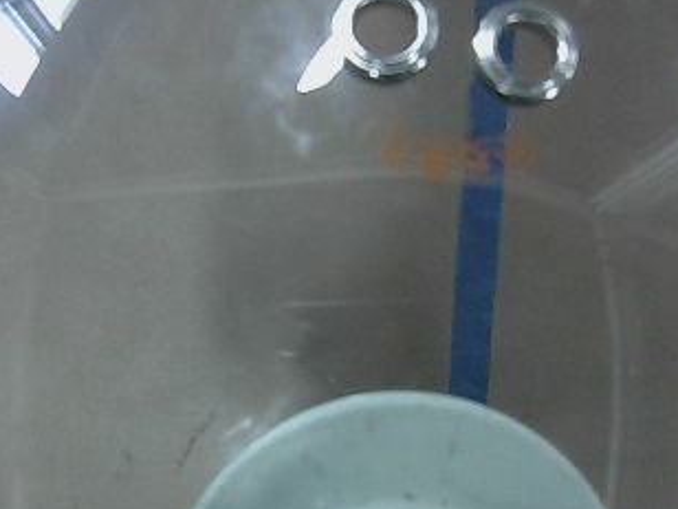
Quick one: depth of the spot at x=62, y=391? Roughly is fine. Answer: around 26cm
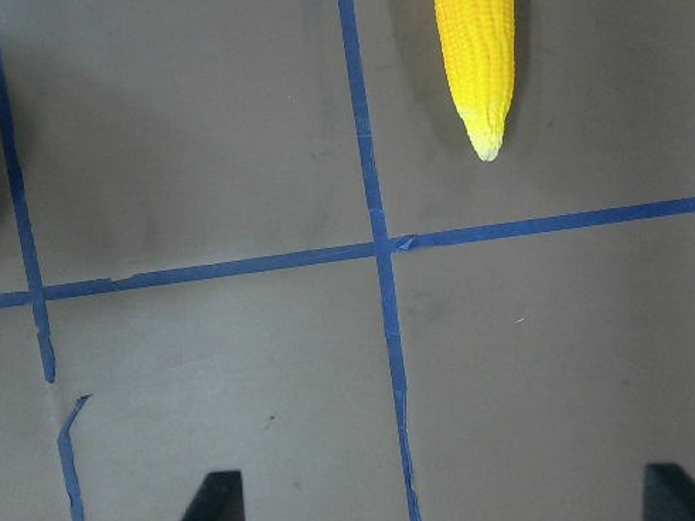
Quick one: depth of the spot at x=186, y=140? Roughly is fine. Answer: around 45cm
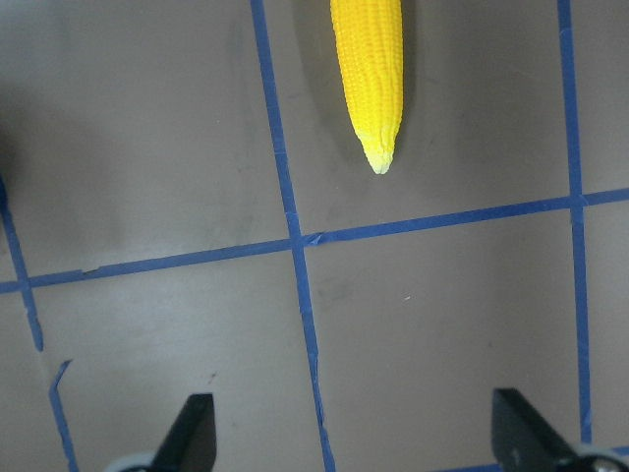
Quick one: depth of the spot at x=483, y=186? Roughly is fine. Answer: around 38cm
